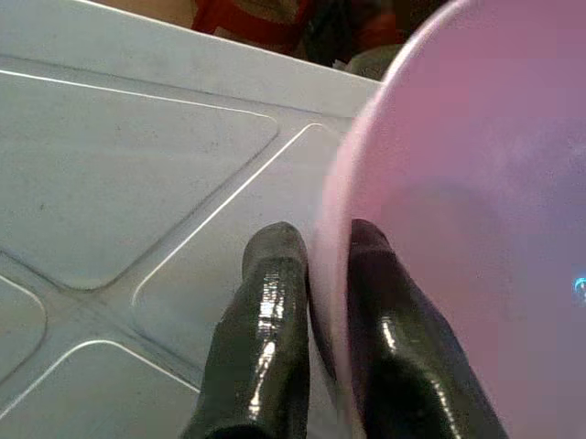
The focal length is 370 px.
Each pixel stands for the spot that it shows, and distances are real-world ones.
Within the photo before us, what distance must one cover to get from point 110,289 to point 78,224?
0.057ft

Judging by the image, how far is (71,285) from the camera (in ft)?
0.273

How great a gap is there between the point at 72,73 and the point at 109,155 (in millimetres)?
24

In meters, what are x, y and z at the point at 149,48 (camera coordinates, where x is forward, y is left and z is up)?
(0.111, 0.042, 0.049)

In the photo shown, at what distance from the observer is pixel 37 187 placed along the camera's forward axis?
0.284ft

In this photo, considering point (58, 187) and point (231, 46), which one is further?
point (231, 46)

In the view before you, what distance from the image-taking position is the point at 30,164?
8.7 centimetres

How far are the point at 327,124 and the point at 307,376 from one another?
3.92 inches

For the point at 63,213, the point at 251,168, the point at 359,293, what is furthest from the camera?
the point at 251,168

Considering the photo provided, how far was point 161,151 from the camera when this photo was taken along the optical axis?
0.105 meters

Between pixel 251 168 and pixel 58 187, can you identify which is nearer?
pixel 58 187

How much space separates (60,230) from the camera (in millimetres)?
86

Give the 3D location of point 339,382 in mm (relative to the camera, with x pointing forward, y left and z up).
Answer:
(66, -8, -30)

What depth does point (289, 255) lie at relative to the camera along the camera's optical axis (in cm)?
7.4

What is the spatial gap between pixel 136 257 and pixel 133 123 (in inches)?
1.51

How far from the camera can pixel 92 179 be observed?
0.094 meters

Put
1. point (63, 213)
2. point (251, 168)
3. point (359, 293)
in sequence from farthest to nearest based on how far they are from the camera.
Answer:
point (251, 168), point (63, 213), point (359, 293)

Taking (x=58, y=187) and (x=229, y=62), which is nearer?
(x=58, y=187)

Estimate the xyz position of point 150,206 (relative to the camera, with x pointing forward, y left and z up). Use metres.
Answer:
(0.098, 0.037, 0.002)

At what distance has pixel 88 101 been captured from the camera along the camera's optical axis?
0.099 meters

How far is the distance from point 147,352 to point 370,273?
0.181 feet

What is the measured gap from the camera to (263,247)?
82 millimetres

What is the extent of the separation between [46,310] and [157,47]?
0.260 feet
